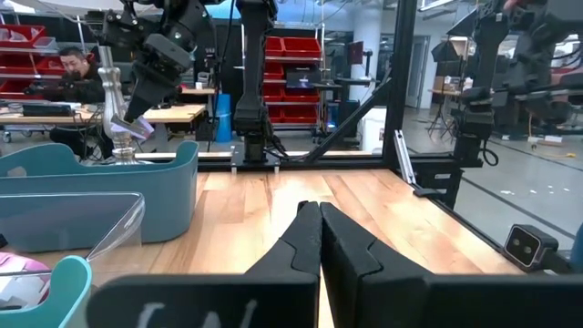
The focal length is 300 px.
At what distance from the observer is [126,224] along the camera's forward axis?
0.295m

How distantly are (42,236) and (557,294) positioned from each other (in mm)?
522

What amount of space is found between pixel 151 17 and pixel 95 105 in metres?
2.084

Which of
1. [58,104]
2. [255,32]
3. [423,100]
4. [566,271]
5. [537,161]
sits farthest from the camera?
[423,100]

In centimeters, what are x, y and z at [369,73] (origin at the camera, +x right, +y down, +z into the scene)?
(105.9, -131.8, 413.4)

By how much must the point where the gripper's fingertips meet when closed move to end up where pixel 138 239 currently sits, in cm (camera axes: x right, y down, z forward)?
(-21.3, 7.5, 27.3)

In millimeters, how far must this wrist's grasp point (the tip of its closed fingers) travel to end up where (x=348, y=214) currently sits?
451

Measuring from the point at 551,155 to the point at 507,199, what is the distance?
213.0 cm

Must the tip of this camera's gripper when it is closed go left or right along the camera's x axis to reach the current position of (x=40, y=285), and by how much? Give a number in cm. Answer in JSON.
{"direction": "left", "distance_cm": 23.6}

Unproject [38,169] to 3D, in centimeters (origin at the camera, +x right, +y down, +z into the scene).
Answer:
(-42.8, 0.5, 48.9)

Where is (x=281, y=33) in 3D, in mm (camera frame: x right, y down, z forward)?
(-185, -2045, 4491)

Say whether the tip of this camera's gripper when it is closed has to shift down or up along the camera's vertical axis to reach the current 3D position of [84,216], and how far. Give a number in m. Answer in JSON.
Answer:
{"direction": "down", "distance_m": 0.045}

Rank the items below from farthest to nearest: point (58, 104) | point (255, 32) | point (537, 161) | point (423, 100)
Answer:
point (423, 100), point (537, 161), point (58, 104), point (255, 32)

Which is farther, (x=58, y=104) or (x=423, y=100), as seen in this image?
(x=423, y=100)

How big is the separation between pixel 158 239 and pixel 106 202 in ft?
0.317

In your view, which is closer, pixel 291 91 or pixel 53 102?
pixel 53 102

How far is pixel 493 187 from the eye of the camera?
2885mm

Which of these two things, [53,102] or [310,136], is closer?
[53,102]

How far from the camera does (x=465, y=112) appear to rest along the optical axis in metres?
0.792

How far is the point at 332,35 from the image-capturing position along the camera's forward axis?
176.55 inches

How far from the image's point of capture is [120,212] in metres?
0.380

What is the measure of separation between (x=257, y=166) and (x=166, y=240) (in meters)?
0.338

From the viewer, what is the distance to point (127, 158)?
2.072 feet

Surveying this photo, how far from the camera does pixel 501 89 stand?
672 mm

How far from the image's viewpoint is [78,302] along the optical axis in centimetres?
17.0

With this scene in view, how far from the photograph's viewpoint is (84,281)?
20.1 centimetres

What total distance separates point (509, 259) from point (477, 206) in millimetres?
2424
